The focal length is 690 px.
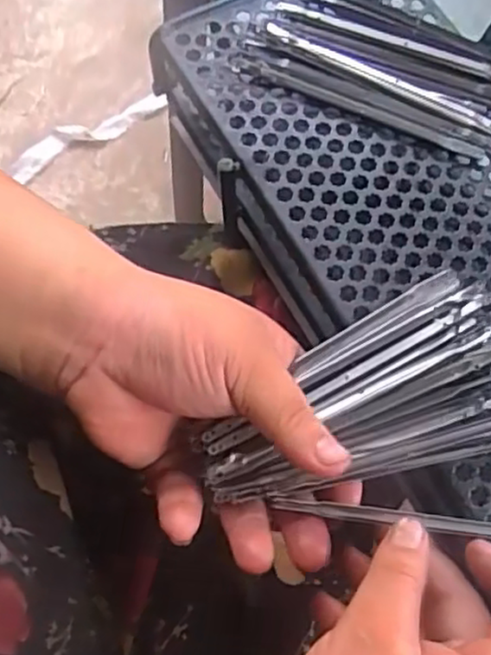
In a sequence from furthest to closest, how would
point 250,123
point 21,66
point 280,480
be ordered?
point 21,66 → point 250,123 → point 280,480

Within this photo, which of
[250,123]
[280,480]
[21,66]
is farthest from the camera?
[21,66]

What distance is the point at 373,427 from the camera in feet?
0.930

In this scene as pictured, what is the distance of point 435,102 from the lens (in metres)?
0.352

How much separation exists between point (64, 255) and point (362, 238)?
0.134 m

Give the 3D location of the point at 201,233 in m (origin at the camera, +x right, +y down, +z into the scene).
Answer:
(-0.024, -0.055, 0.429)

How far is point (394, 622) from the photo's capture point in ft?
0.727

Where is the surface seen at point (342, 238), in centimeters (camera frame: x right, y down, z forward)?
(4.8, -4.1, 32.9)

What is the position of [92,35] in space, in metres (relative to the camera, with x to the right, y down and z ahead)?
(-0.212, -0.414, 1.066)

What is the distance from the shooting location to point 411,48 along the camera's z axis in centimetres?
36.0

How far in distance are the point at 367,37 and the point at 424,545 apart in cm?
25.7

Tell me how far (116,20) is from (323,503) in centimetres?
96.7

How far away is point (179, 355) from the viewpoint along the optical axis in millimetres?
266

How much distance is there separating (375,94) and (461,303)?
12.8cm

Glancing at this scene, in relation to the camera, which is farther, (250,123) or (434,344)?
(250,123)

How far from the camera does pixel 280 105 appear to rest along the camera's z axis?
1.179 ft

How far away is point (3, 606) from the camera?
273 millimetres

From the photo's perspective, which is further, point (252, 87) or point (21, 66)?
point (21, 66)

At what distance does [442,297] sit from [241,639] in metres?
0.190

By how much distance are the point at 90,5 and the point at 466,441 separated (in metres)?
1.020

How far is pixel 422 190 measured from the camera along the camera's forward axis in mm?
337

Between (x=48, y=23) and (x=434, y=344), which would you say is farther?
(x=48, y=23)

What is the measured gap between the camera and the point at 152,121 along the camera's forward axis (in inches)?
40.45
